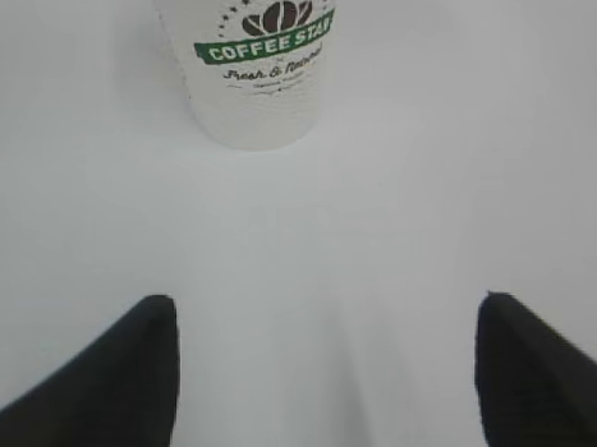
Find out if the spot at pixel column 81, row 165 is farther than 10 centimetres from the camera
Yes.
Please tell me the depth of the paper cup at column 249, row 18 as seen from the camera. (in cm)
Roughly 21.7 centimetres.
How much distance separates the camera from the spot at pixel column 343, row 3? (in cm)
Roughly 35.2 centimetres.
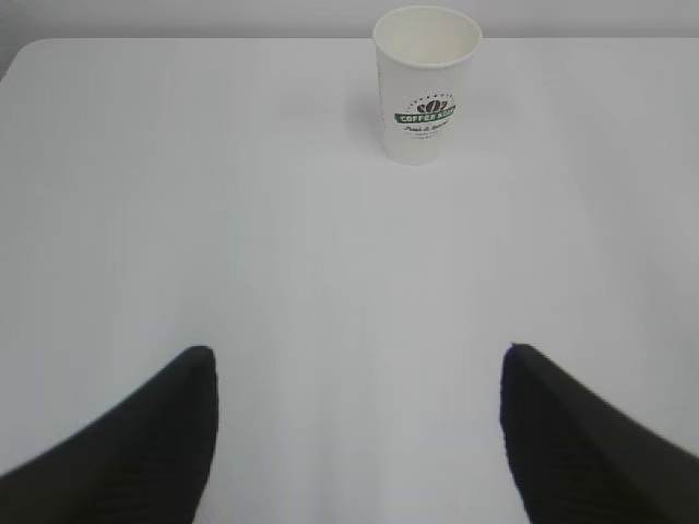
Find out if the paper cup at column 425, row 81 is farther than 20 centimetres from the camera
Yes.
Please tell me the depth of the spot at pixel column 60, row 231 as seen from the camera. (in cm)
Roughly 45.9 centimetres.
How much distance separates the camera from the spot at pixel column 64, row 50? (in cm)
Roughly 63.3 centimetres.
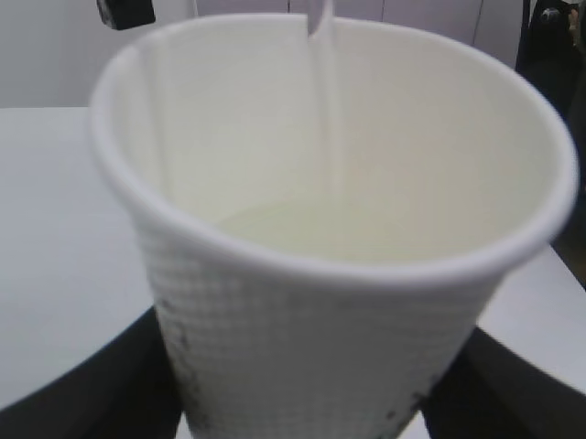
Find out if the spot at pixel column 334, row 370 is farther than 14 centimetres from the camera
No.
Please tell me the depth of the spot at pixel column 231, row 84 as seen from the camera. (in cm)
Roughly 10.9 centimetres.
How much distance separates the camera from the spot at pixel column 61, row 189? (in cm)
Roughly 44.2 centimetres.
